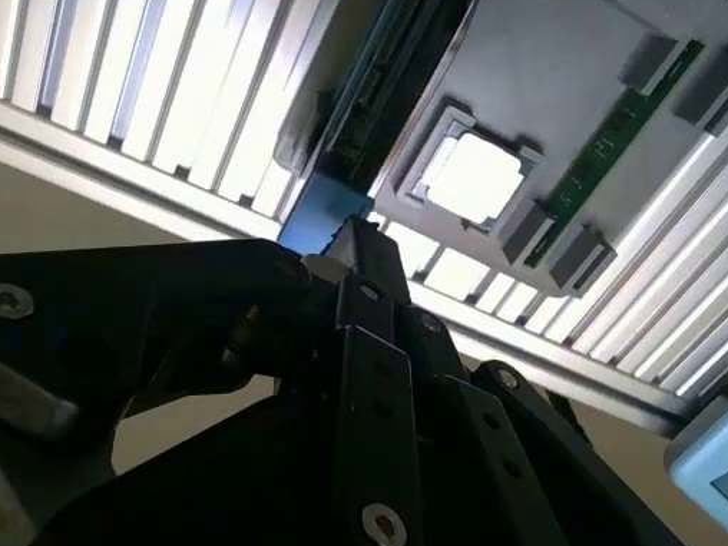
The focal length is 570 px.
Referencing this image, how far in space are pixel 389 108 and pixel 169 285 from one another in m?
0.095

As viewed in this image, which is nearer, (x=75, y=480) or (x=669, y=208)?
(x=75, y=480)

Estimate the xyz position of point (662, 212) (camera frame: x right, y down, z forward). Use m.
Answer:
(0.181, -0.036, 0.348)

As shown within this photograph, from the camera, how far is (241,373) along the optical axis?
101mm

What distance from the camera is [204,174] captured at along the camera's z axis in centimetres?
32.8

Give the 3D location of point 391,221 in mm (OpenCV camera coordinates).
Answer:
(16, -31, 338)

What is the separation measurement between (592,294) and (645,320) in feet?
0.147

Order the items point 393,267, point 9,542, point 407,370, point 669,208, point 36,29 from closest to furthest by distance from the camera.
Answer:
1. point 9,542
2. point 407,370
3. point 393,267
4. point 36,29
5. point 669,208

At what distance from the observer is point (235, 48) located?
29.5 centimetres

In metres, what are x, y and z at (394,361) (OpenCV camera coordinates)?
(0.005, 0.015, 0.094)

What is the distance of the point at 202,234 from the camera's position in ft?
1.132

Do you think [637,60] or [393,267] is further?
[637,60]

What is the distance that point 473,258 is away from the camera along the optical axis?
0.353 meters

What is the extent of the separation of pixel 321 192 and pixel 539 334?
0.887 ft

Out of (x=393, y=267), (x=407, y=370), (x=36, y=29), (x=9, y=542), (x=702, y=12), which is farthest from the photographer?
(x=36, y=29)

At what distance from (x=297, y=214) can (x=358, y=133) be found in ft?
0.097

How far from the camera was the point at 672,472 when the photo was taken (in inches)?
15.91

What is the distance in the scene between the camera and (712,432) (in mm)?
388

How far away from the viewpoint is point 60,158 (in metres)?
0.326

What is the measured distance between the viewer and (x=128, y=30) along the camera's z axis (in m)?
0.289

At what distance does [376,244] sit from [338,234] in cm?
1.7

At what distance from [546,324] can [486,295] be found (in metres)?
0.051
